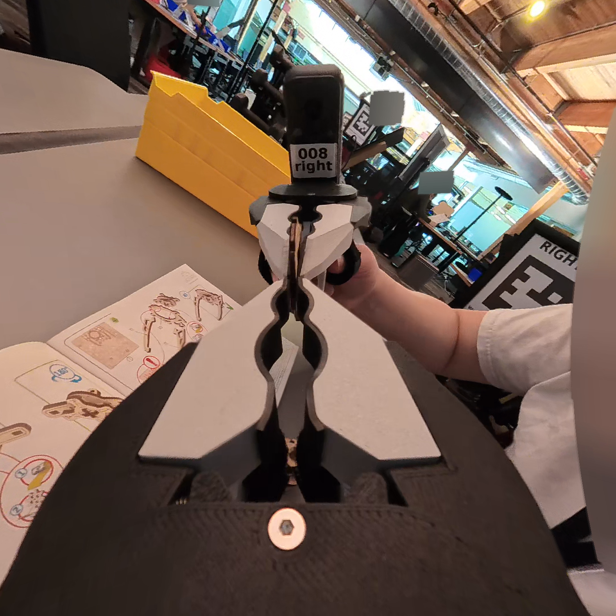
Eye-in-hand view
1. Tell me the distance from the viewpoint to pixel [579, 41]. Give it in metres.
roughly 3.77 m
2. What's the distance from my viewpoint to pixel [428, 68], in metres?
roughly 5.08 m
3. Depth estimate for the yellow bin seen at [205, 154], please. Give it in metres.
roughly 0.41 m
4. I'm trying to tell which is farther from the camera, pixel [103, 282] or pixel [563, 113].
pixel [563, 113]
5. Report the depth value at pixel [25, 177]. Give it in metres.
roughly 0.26 m
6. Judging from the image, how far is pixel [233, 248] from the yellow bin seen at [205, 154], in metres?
roughly 0.13 m
